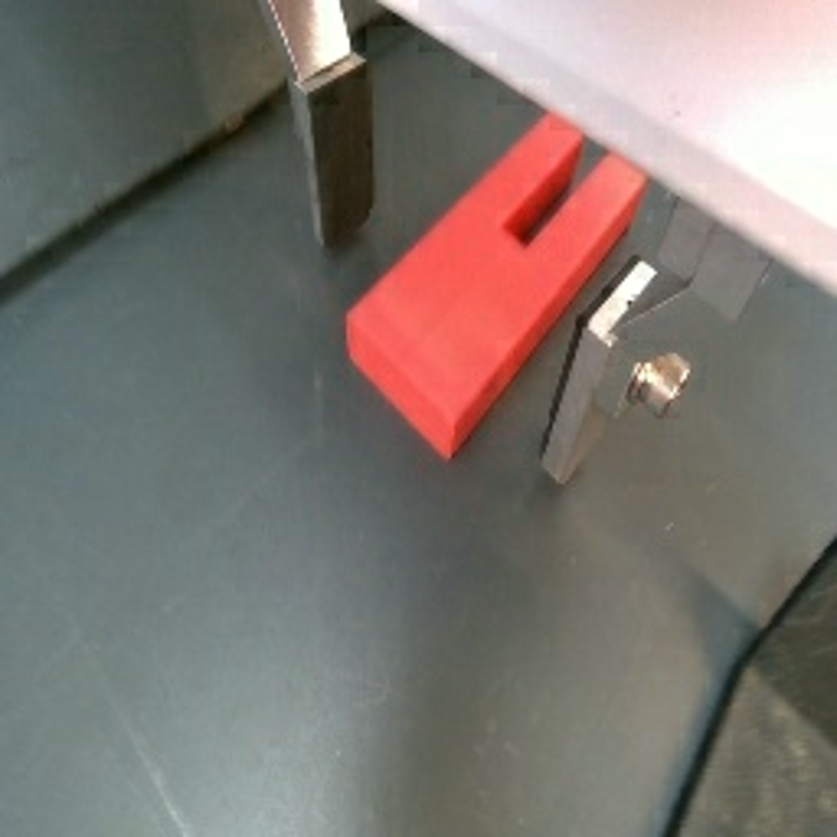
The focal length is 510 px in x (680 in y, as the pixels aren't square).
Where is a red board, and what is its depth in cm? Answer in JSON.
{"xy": [459, 318], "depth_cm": 14.2}
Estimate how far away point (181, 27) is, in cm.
17.7
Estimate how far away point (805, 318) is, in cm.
16.4
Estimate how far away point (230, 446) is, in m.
0.142
